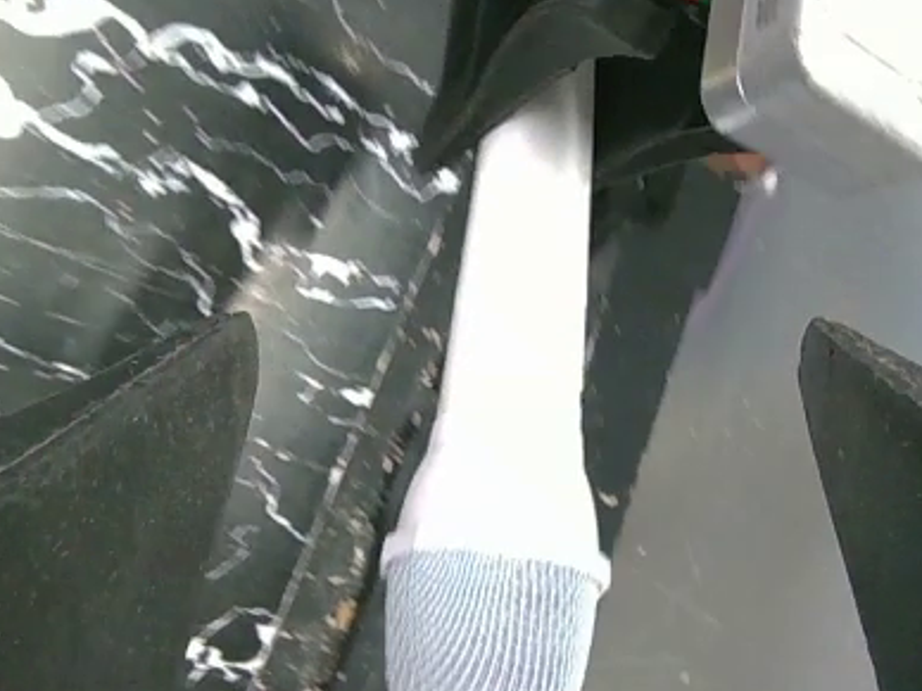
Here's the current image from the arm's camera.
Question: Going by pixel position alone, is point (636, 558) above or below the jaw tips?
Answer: below

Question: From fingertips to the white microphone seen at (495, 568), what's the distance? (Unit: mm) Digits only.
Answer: 60

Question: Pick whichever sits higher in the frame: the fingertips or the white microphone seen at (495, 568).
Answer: the fingertips

